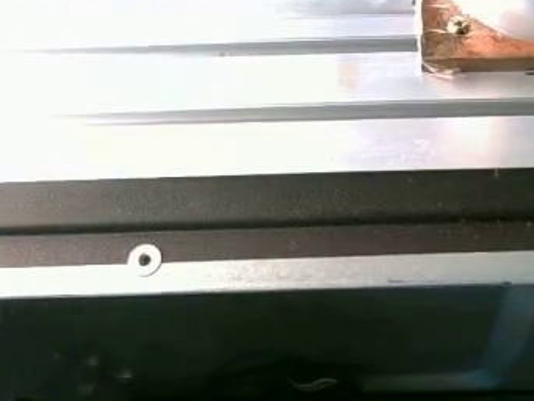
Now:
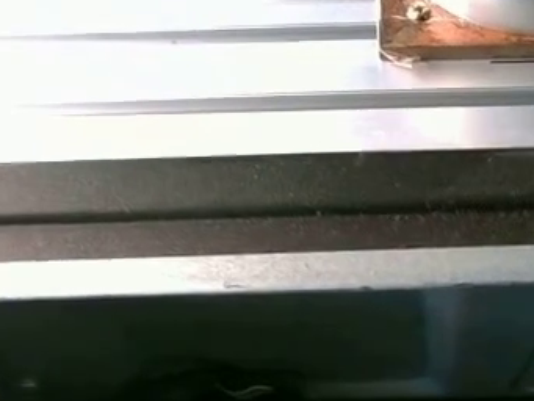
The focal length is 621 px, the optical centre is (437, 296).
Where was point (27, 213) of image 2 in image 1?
[215, 220]
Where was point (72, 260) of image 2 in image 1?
[256, 260]
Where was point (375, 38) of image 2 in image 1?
[416, 50]
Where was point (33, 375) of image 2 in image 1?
[130, 367]
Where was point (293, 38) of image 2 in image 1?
[338, 50]
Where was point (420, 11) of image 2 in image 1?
[459, 25]
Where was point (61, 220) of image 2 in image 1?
[244, 225]
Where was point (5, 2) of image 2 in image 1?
[62, 16]
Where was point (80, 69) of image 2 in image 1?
[135, 80]
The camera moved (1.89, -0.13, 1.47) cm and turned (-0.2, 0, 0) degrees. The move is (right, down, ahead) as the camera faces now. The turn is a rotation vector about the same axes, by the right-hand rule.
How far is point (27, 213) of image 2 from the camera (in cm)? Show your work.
In image 1: (215, 220)
Lens distortion: too large to triangulate
Depth by eye ≈ 7.8 cm
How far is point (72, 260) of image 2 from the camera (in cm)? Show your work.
In image 1: (256, 260)
Lens distortion: small
Corrected for the turn = (256, 260) rotated by (0.2, 0, 0) degrees = (256, 258)
Shift in x = 256 − 72 = 184 px
Pixels from centre = 256 − 437 = -181 px
Depth = (focal length × move right − pixels from centre × move ahead) ÷ shift = (621 × 1.89 − (-181) × 1.47) ÷ 184 = (1173.69 − (-266.07)) ÷ 184 = 1439.76 ÷ 184 = 7.8 cm
